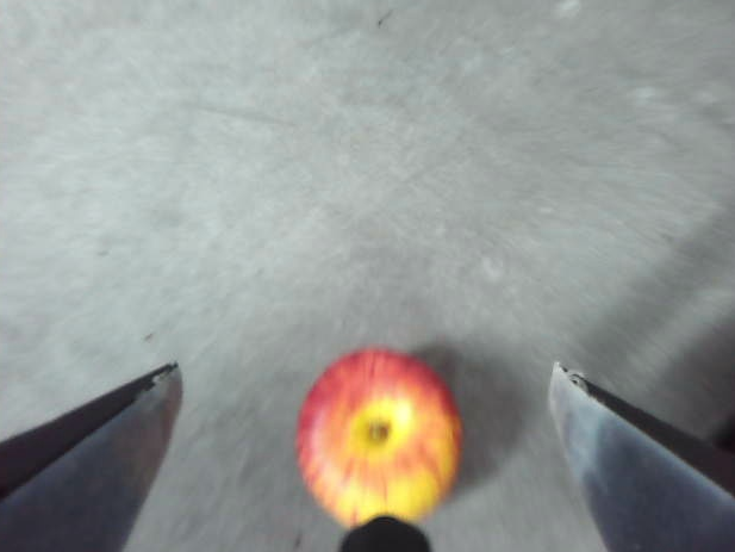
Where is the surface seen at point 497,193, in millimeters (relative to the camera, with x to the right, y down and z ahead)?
(72, -46, 298)

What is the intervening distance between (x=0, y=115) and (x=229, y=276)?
257mm

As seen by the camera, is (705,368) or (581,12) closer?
(705,368)

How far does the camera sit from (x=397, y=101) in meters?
0.337

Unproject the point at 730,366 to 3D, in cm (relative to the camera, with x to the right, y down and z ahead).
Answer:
(16.3, 4.1, 23.9)

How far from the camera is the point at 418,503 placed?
202mm

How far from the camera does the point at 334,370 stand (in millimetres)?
224

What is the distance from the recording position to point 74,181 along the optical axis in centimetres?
37.8

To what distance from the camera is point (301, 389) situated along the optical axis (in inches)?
11.31

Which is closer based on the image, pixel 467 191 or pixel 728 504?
pixel 728 504

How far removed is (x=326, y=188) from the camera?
1.073 feet

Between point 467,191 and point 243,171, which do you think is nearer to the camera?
point 467,191

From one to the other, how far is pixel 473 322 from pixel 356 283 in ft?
0.224

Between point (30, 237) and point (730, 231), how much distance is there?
16.56 inches

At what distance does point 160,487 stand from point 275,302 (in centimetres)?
11.4

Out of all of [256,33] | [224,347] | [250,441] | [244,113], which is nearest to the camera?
[250,441]

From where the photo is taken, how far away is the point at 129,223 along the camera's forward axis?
0.354 m

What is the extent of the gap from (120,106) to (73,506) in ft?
1.203

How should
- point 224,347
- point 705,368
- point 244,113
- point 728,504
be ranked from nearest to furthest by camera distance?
1. point 728,504
2. point 705,368
3. point 224,347
4. point 244,113

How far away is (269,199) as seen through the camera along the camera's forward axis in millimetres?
334

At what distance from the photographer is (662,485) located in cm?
9.3

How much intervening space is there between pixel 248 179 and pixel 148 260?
8.0 cm

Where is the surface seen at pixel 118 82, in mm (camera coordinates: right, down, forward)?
(-183, -143, 402)
